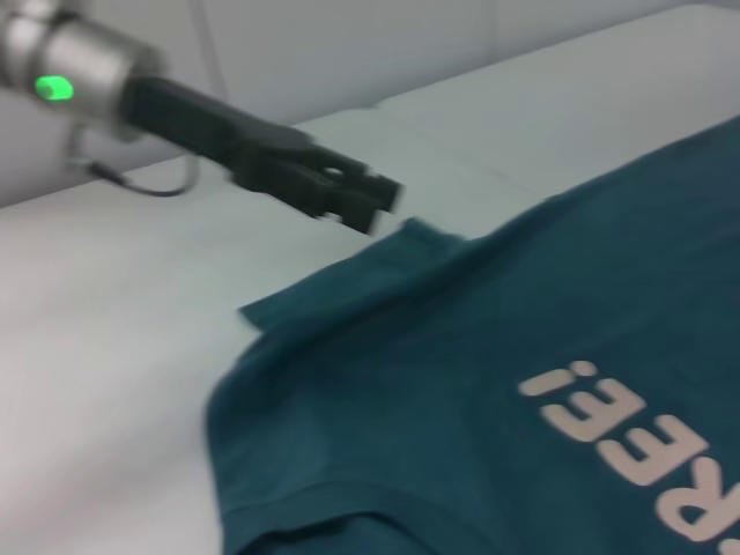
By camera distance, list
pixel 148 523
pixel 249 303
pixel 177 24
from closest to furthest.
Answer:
pixel 148 523 → pixel 249 303 → pixel 177 24

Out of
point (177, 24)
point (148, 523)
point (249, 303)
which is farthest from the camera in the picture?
point (177, 24)

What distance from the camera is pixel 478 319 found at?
1.642ft

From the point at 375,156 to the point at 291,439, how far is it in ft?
1.38

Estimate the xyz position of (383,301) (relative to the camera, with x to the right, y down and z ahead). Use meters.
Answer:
(0.005, 0.013, 0.520)

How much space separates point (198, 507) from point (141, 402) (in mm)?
108

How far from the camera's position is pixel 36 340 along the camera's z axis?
0.55 meters

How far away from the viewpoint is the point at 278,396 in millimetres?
454

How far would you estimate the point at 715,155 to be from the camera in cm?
66.8

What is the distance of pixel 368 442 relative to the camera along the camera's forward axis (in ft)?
1.36

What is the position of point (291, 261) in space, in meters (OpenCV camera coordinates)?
(-0.073, -0.019, 0.601)

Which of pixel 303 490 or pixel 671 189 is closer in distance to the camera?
pixel 303 490

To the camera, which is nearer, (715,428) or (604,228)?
(715,428)

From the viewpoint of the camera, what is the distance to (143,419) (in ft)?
1.50

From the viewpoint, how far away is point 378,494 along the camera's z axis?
15.08 inches

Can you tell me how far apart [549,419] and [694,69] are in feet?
2.09

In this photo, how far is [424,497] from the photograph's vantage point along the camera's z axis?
0.38 meters

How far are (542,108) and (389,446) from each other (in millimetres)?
544

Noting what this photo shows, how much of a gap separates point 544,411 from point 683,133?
0.43 metres

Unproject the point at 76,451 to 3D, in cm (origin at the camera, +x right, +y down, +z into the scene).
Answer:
(-18.6, 10.4, 44.0)

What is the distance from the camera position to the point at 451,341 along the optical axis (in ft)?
1.59

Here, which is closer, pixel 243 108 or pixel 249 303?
pixel 249 303

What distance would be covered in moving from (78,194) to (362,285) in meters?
0.40
